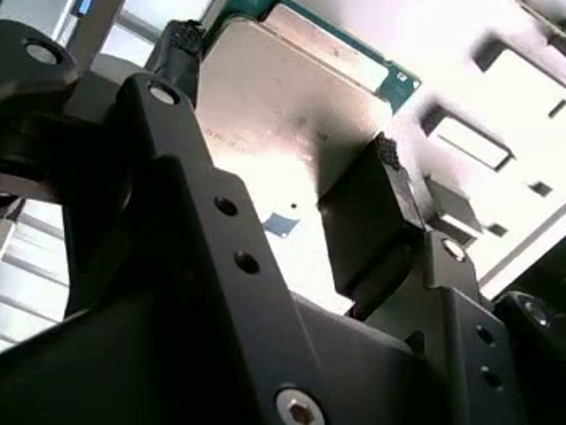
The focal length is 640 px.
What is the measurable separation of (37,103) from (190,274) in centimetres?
4.2

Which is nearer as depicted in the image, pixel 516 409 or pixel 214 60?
pixel 516 409

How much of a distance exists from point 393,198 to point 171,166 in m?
0.063

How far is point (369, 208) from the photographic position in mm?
145

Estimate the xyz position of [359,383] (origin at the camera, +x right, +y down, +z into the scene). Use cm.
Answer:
(1.0, 2.4, 8.9)

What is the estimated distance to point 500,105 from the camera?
38.6 centimetres

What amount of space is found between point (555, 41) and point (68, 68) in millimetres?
325

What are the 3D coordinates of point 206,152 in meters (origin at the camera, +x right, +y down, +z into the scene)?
(-0.013, -0.010, 0.104)

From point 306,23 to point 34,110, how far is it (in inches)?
2.41

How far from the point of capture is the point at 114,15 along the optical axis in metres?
0.327

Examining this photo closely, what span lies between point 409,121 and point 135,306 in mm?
330

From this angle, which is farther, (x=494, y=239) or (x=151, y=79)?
(x=494, y=239)

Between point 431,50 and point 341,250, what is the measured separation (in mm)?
247

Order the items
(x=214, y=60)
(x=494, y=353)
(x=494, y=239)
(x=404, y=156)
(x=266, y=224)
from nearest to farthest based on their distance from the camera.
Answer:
1. (x=494, y=353)
2. (x=214, y=60)
3. (x=266, y=224)
4. (x=404, y=156)
5. (x=494, y=239)

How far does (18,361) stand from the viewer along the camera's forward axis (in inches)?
2.55

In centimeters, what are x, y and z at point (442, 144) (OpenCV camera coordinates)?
(9.7, -4.1, 40.0)

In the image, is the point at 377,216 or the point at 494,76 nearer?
the point at 377,216

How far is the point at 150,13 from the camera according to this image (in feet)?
1.126

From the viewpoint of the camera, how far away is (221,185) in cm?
9.4

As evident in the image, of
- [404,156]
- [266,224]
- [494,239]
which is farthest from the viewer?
[494,239]

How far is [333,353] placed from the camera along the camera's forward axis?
91 millimetres

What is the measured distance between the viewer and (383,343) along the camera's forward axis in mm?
99

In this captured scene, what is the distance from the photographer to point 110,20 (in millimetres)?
328
